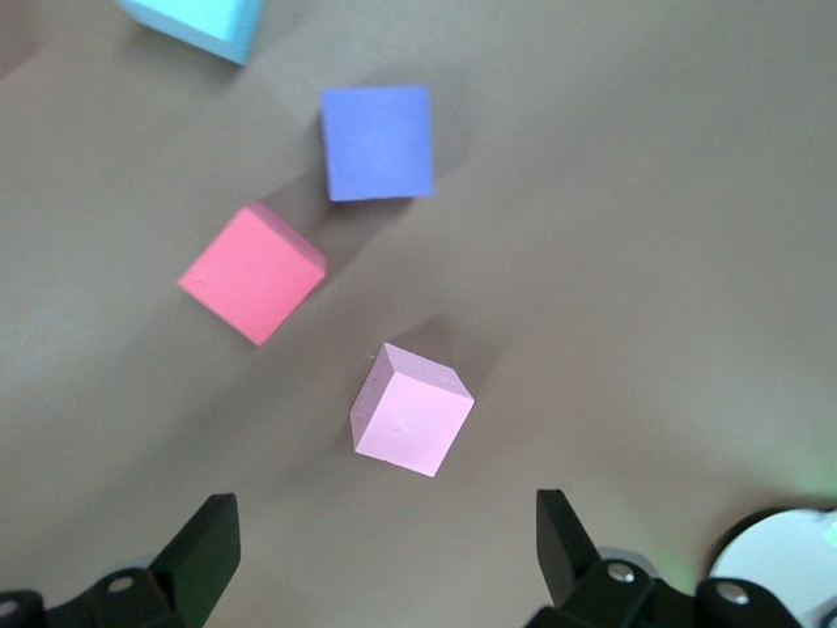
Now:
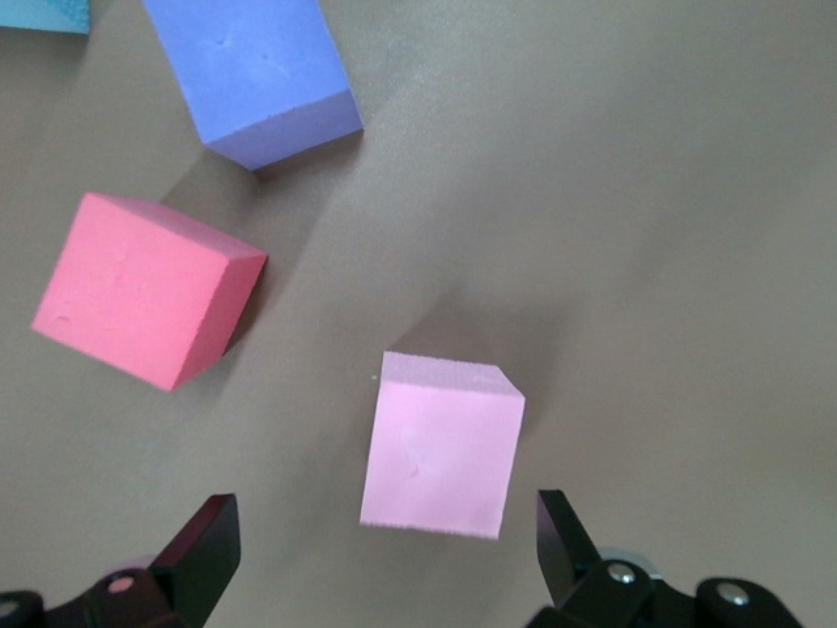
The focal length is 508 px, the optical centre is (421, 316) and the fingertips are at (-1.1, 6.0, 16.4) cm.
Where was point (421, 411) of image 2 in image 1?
[409, 393]
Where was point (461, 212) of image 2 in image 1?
[461, 264]
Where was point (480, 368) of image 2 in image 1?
[444, 369]
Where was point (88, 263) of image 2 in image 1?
[230, 252]
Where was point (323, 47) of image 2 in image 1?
[423, 164]
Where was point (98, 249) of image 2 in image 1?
[240, 245]
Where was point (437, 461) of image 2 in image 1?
[412, 425]
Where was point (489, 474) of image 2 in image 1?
[439, 440]
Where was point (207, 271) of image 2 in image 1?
[307, 277]
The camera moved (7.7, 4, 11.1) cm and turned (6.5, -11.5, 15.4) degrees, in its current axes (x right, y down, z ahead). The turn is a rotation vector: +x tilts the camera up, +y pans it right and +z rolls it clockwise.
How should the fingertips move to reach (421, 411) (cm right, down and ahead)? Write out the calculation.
Match in image 1: (409, 393)
Lens distortion: small
Without the rotation = (409, 393) rotated by (-6.5, 11.5, -15.4) degrees = (542, 441)
Shift in x = 542 - 421 = 121 px
Pixels from centre = 542 - 421 = 121 px
Depth = (focal length × move right - pixels from centre × move ahead) / shift = (508 × 7.7 - 121 × 11.1) / 121 = (3911.6 - 1343.1) / 121 = 2568.5 / 121 = 21.2 cm
Right of the camera = (x - centre x) × depth / focal length = (421 - 421) × 21.2 / 508 = 0.0 cm
Down from the camera = (y - centre y) × depth / focal length = (411 - 316) × 21.2 / 508 = 4.0 cm
From the fingertips = (right, down, depth) - fingertips = (0.0, 4.0, 21.2) - (-1.1, 6.0, 16.4) = (1.1, -2.0, 4.8) cm
If I closed now, would that point be between the fingertips? no
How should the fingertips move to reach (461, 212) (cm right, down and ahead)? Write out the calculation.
Match in image 1: (461, 264)
Lens distortion: small
Without the rotation = (461, 264) rotated by (-6.5, 11.5, -15.4) degrees = (557, 298)
Shift in x = 557 - 461 = 96 px
Pixels from centre = 557 - 421 = 136 px
Depth = (focal length × move right - pixels from centre × move ahead) / shift = (508 × 7.7 - 136 × 11.1) / 96 = (3911.6 - 1509.6) / 96 = 2402 / 96 = 25.0 cm
Right of the camera = (x - centre x) × depth / focal length = (461 - 421) × 25.0 / 508 = 2.0 cm
Down from the camera = (y - centre y) × depth / focal length = (212 - 316) × 25.0 / 508 = -5.1 cm
From the fingertips = (right, down, depth) - fingertips = (2.0, -5.1, 25.0) - (-1.1, 6.0, 16.4) = (3.1, -11.1, 8.6) cm
If I closed now, would that point be between the fingertips? no
